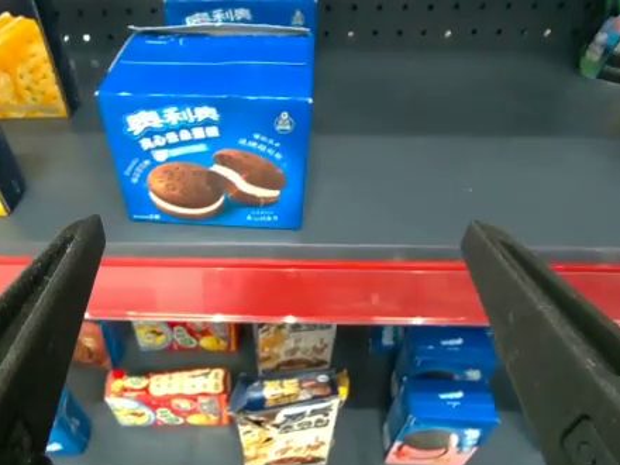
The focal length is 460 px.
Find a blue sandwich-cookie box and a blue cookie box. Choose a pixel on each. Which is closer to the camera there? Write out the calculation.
Blue sandwich-cookie box: at (441, 423), depth ~ 49.3 cm
Blue cookie box: at (207, 89), depth ~ 23.2 cm
Depths: 23.2 < 49.3
Closer: blue cookie box
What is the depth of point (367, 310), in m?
0.283
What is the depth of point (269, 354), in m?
0.619
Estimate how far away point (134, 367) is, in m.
0.662
